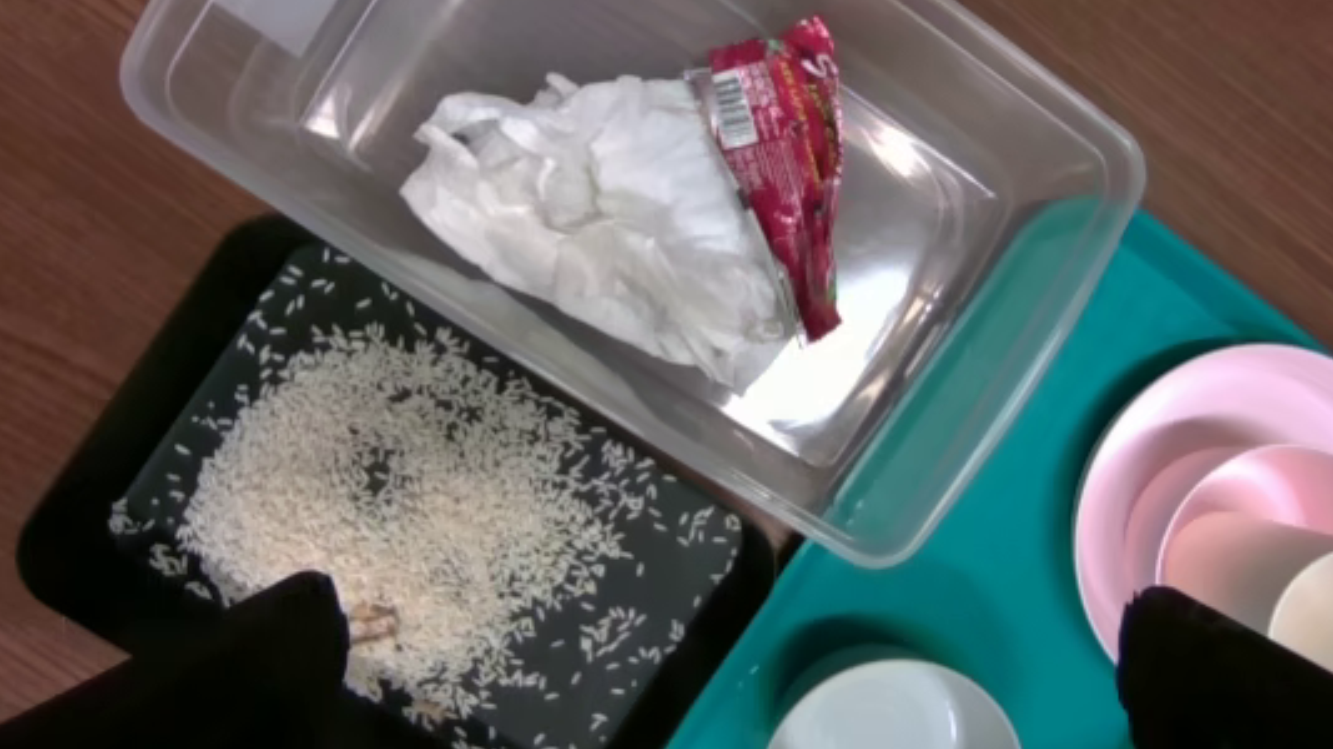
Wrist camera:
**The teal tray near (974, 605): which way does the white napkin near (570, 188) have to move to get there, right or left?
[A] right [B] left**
A

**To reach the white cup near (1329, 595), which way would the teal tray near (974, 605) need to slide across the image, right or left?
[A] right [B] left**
A

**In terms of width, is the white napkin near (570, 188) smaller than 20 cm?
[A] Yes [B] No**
A

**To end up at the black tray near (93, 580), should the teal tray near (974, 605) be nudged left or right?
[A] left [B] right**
A

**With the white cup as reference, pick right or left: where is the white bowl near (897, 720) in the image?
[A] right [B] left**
B

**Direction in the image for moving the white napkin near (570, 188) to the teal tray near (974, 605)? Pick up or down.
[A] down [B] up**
A

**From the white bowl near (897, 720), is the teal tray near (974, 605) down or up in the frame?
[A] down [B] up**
B

